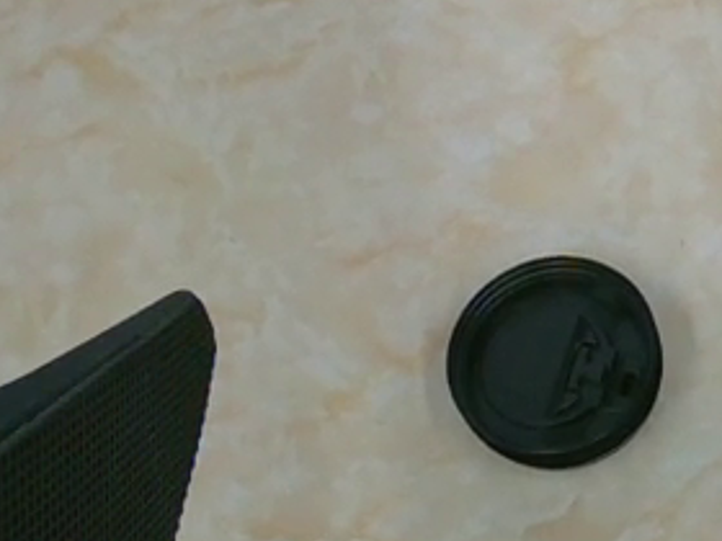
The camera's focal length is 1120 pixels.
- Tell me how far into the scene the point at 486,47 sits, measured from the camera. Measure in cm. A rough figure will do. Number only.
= 59
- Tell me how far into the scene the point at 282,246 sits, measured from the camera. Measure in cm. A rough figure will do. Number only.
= 57
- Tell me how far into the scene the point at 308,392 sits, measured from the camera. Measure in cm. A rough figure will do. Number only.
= 54
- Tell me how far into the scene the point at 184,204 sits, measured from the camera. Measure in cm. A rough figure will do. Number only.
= 60
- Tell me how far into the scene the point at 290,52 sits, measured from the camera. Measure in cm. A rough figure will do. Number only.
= 62
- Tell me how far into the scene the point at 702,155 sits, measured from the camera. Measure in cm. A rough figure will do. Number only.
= 53
